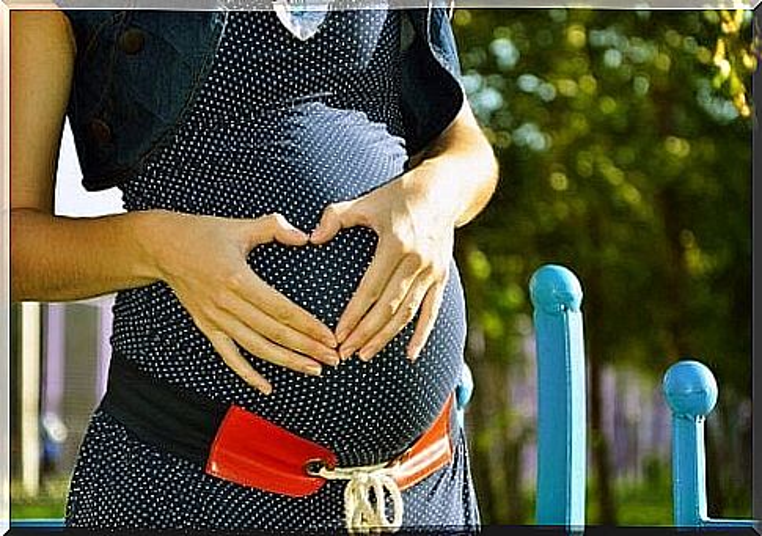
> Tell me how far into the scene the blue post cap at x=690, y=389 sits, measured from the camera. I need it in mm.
2000
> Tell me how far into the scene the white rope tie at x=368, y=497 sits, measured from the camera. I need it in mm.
1761
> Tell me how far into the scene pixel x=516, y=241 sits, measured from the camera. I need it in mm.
2535
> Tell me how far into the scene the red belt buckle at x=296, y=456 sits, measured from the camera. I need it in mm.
1740
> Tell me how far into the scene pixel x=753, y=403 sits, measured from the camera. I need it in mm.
2060
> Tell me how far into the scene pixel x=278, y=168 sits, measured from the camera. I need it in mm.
1732
